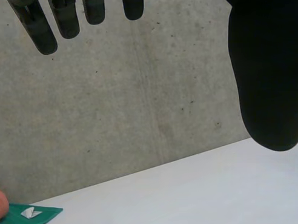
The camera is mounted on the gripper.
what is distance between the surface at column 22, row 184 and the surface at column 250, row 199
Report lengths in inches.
About 22.4 in
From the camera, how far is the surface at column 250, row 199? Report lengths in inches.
About 17.6 in
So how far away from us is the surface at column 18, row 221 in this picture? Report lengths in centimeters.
About 50.8 cm
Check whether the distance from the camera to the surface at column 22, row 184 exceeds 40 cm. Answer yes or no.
Yes
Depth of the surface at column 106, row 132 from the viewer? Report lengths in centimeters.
About 69.4 cm
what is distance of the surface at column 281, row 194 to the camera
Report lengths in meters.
About 0.442 m
